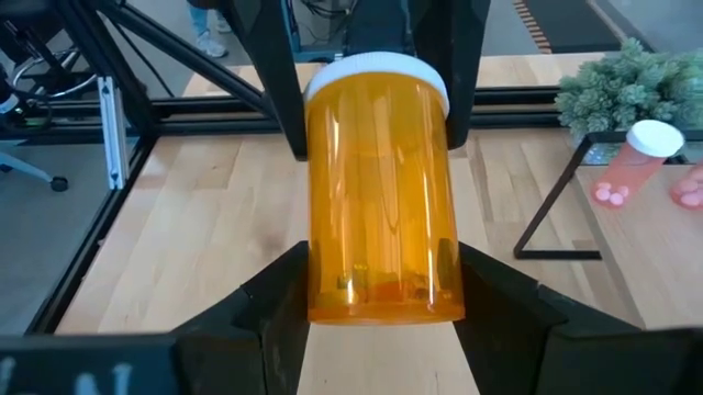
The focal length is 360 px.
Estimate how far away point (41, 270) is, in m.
1.344
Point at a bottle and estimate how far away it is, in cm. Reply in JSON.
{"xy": [655, 138], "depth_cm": 21.2}
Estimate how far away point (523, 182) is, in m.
0.457
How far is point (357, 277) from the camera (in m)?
0.083
